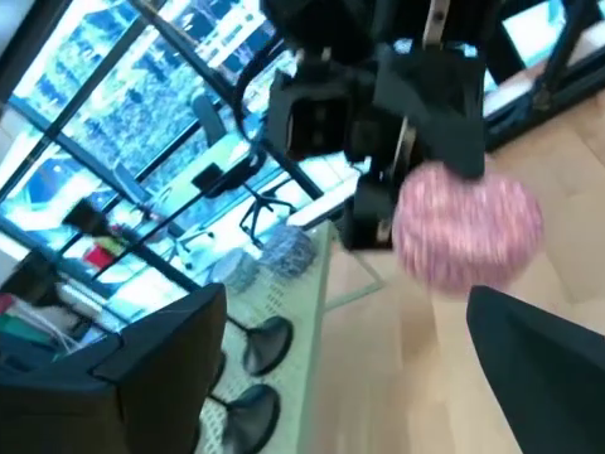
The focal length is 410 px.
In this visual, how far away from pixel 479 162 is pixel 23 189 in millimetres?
4620

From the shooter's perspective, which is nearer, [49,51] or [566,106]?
[566,106]

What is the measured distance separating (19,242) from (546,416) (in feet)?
16.438

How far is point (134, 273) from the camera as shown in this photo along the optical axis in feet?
12.817

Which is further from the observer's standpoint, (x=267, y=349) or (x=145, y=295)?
(x=145, y=295)

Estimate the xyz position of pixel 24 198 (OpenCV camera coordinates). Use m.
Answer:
(-2.671, -0.272, 3.927)

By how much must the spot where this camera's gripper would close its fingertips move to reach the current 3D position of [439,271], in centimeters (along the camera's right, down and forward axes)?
(4.5, -0.2, 5.7)

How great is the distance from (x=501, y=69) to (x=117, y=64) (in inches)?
127.19

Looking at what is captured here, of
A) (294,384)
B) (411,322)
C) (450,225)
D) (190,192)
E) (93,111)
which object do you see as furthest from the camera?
(93,111)

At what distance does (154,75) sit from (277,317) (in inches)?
134.76

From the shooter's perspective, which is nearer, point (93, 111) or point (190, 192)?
point (190, 192)

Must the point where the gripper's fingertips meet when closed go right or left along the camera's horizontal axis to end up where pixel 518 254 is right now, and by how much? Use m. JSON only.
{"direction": "right", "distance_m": 0.073}

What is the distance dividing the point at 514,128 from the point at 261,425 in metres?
0.542

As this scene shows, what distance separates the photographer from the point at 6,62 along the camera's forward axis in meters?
3.321

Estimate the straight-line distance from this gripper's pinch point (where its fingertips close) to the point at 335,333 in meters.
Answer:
0.508

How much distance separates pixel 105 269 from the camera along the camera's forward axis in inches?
104.55

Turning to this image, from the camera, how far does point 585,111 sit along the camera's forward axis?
552mm

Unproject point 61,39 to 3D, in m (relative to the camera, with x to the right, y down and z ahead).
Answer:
(-1.899, -1.473, 3.222)

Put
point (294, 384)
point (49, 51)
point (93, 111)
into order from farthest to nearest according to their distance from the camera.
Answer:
point (93, 111) > point (49, 51) > point (294, 384)

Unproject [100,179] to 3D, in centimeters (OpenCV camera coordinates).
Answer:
(-189.9, -44.3, 384.5)

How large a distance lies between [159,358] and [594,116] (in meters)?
0.646

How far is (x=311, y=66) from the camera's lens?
248 millimetres

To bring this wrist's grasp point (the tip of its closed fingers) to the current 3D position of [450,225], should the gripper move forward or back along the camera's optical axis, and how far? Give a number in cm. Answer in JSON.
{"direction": "forward", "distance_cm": 5.7}

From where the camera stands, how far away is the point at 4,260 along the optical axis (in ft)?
13.330

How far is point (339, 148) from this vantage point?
27.1 cm

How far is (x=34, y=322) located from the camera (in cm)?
412.4

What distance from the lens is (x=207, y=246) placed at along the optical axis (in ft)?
12.605
